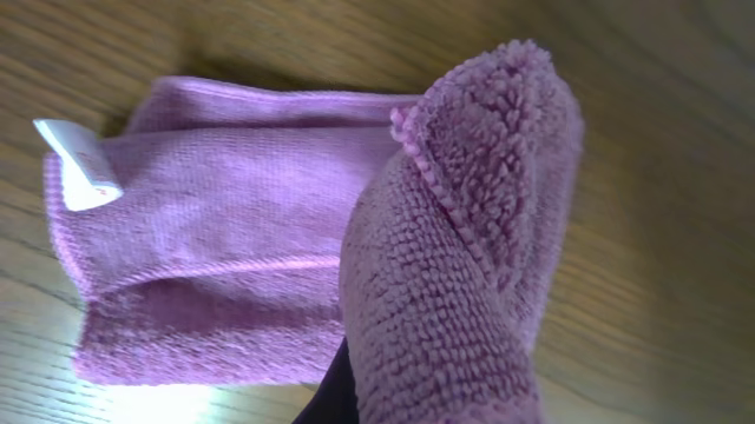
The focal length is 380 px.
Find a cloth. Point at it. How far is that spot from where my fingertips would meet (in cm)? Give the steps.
Where the fingertips would meet: at (373, 350), depth ≈ 9.5 cm
Cloth: at (201, 259), depth ≈ 15.2 cm
Ahead = object depth - fingertip depth = 15.2 - 9.5 = 5.7 cm
Right of the fingertips ≈ -6.9 cm
Down from the fingertips ≈ -1.5 cm
Total distance = √(ahead² + right² + down²) = √(5.7² + (-6.9)² + (-1.5)²) = 9.1 cm
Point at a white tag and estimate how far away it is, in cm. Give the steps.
Pixel: (92, 189)
Opposite edges: (64, 120), (97, 207)
Size in pixels = √((97 - 64)² + (207 - 120)²) = 93 px
Physical size ≈ 3.1 cm
Depth = focal length · physical size / size in pixels = 380 · 3.1 / 93 = 12.7 cm
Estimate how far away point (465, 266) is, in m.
0.082
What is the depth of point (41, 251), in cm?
14.7
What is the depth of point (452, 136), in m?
0.101
